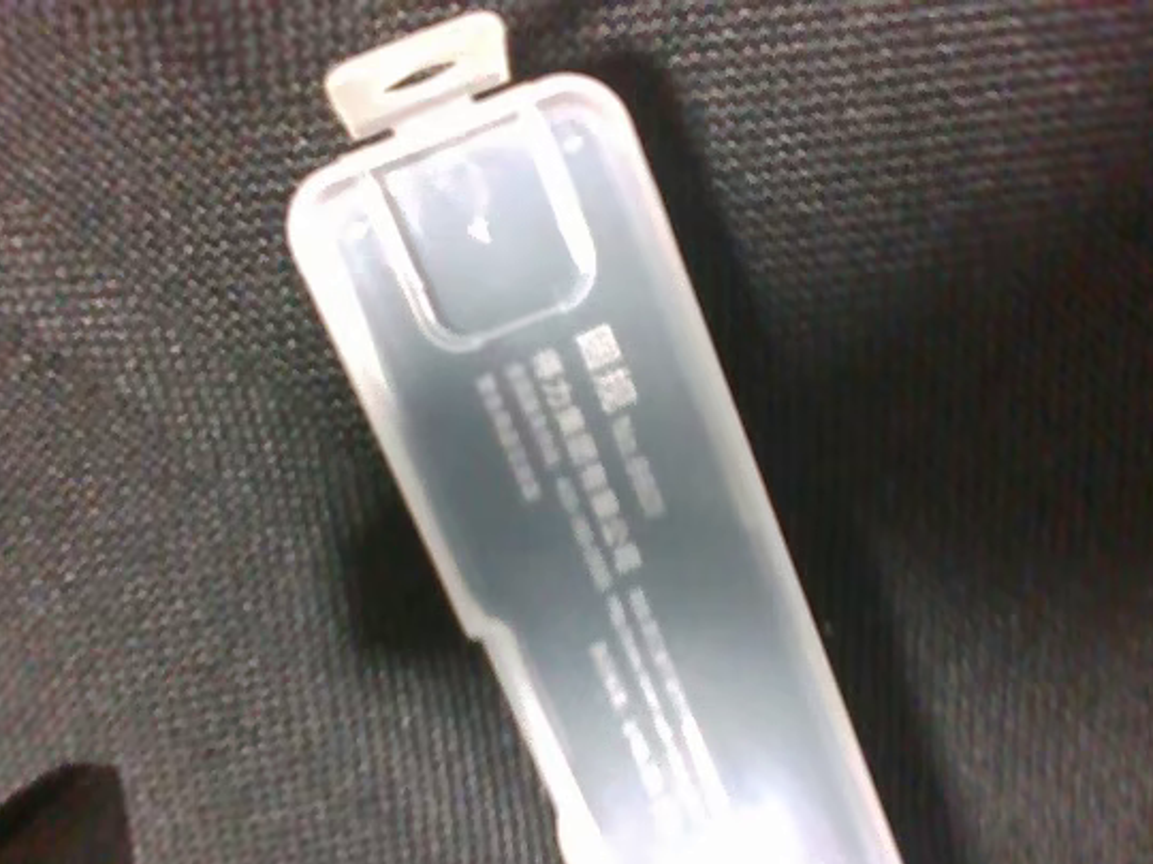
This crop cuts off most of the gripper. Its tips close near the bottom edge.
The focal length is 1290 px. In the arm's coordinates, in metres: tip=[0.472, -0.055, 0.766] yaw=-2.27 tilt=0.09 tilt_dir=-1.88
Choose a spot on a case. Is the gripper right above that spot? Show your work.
Case: pixel (603, 579)
Spot straight below the gripper: (637, 768)
Offset right in the image ≈ -0.004 m
Offset up in the image ≈ 0.022 m
Image right, in the arm's axes = (cos(yaw), sin(yaw)) = (cos(-2.27), sin(-2.27)) = (-0.644, -0.765)
Image up, in the arm's axes = (-sin(yaw), cos(yaw)) = (0.765, -0.644)
Move = offset right × image right + offset up × image up = -0.004 × (-0.644, -0.765) + 0.022 × (0.765, -0.644) = (0.019, -0.011) m
Goal = tip + move = (0.472, -0.055) + (0.019, -0.011) = (0.491, -0.066) m
Distance to move = √(0.019² + (-0.011)²) = 0.022 m
Lined up (within 0.02 m)? 0.022 ≥ 0.02, so no
